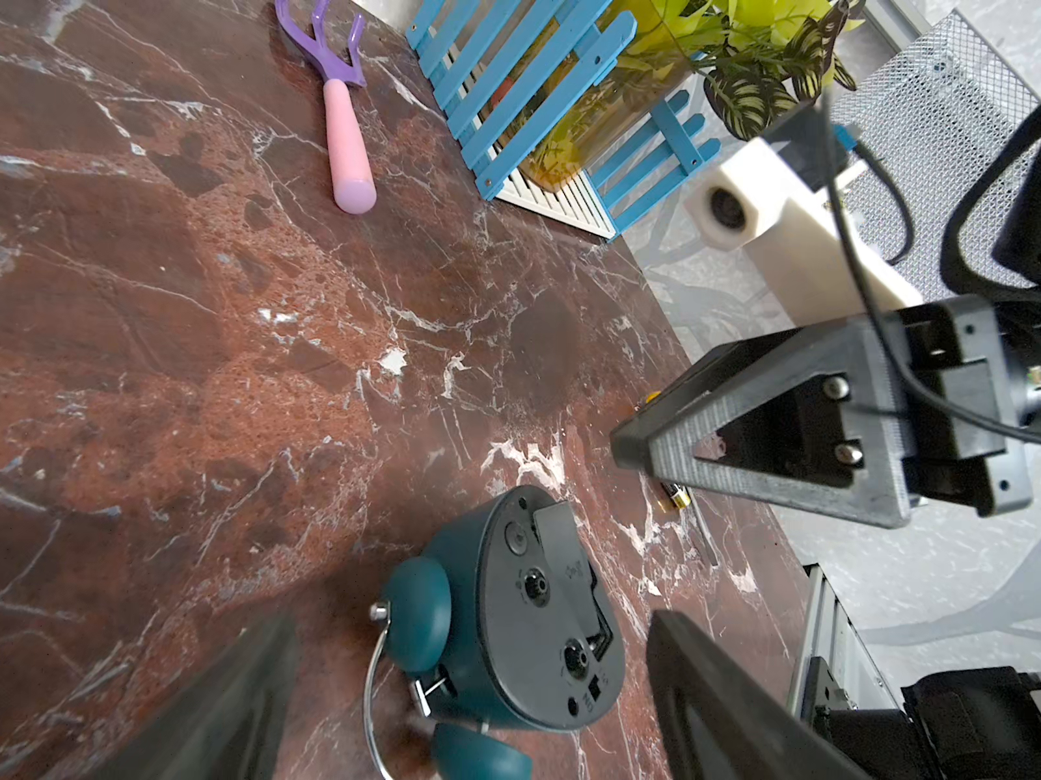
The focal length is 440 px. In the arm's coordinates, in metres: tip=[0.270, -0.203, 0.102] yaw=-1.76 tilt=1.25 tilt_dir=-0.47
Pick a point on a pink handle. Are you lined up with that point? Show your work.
Pink handle: pixel (349, 158)
Going straight down, the gripper lands at: (296, 683)
Offset right in the image: about -0.043 m, ignoring height (the point only appears right of the landing spot because of the viewpoint)
Offset up in the image: about 0.253 m
Image right, in the arm's axes = (cos(yaw), sin(yaw)) = (cos(-1.76), sin(-1.76)) = (-0.188, -0.982)
Image up, in the arm's axes = (-sin(yaw), cos(yaw)) = (0.982, -0.188)
Move = offset right * image right + offset up * image up = -0.043 * (-0.188, -0.982) + 0.253 * (0.982, -0.188) = (0.257, -0.005) m
Target = tip + move = (0.270, -0.203) + (0.257, -0.005) = (0.527, -0.208) m
Length of the move = sqrt(0.257^2 + (-0.005)^2) = 0.257 m
Lined up (within 0.02 m)? 0.257 >= 0.02, so no
